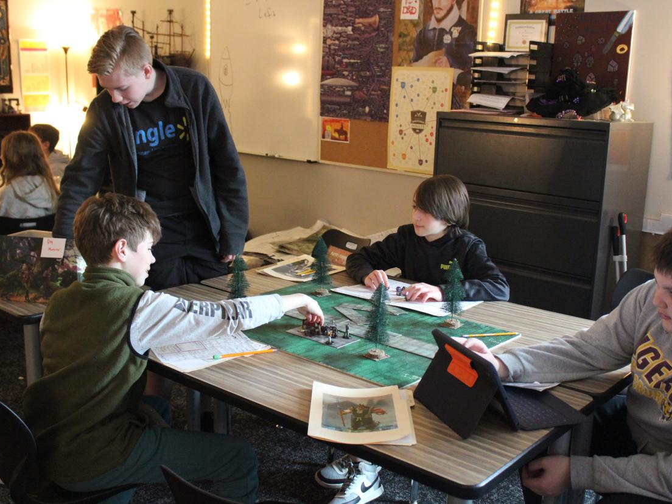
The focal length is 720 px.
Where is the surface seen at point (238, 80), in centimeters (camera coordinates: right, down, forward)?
(-74, -130, 545)

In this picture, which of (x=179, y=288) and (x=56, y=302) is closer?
(x=56, y=302)

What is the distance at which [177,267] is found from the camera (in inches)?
106

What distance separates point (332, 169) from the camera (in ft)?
16.3

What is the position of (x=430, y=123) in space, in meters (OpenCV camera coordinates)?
(0.56, -0.76, 4.25)

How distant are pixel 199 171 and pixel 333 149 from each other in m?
2.31

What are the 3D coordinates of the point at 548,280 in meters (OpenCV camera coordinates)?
(0.97, 0.13, 3.27)

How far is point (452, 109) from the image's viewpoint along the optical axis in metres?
4.04

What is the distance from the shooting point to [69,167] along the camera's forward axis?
2.67 meters

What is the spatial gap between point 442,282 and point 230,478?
1179 mm

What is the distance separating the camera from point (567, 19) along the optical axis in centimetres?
345

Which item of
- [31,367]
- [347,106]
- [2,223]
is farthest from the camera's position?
[347,106]

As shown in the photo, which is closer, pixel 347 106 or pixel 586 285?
pixel 586 285

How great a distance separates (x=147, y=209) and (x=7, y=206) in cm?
235

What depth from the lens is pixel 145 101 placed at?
261cm

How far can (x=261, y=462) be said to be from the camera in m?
2.72

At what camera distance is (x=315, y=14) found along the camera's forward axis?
4.82 m

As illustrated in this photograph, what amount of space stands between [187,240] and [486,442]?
1602 mm

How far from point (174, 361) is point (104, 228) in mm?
383

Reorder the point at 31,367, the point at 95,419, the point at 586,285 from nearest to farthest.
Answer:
the point at 95,419 < the point at 31,367 < the point at 586,285

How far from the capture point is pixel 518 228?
11.0 ft

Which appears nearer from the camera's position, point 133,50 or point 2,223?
point 133,50

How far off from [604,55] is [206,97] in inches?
76.1
